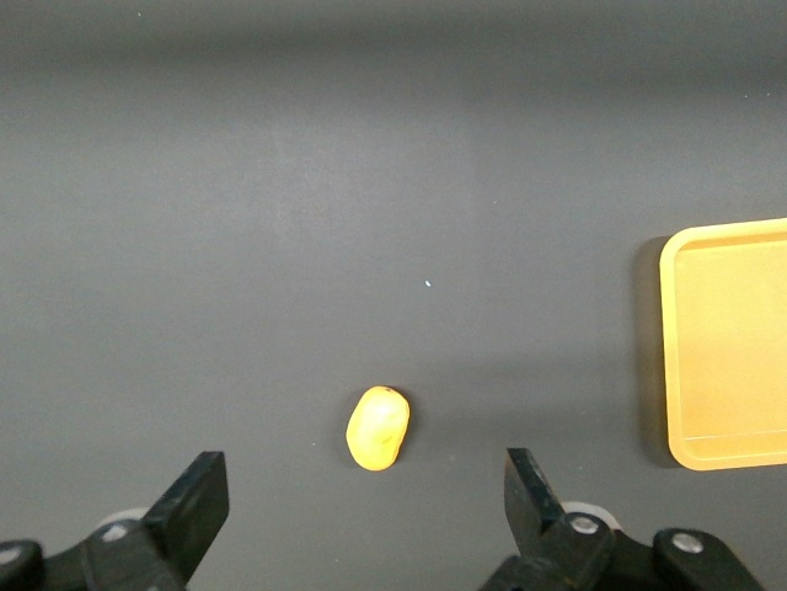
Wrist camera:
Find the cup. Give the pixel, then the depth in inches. no cup visible
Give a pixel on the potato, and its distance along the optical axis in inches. x=378, y=429, 19.2 inches
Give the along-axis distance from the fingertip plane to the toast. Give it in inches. not found
